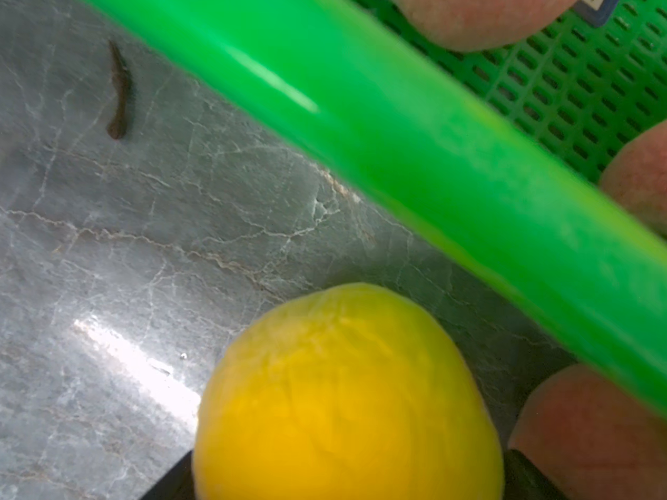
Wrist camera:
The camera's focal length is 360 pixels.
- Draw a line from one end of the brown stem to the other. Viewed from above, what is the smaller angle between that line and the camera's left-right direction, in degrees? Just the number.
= 88
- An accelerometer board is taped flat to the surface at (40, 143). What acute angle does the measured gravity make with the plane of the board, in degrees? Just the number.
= 90
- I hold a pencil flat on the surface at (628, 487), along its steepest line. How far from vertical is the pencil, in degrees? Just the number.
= 29
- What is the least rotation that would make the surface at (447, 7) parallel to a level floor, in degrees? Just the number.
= 86
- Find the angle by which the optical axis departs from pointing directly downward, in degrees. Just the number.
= 4
